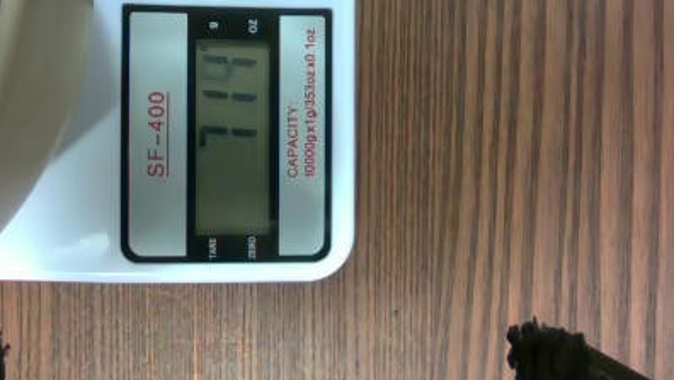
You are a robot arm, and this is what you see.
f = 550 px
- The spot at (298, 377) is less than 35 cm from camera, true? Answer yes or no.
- Yes
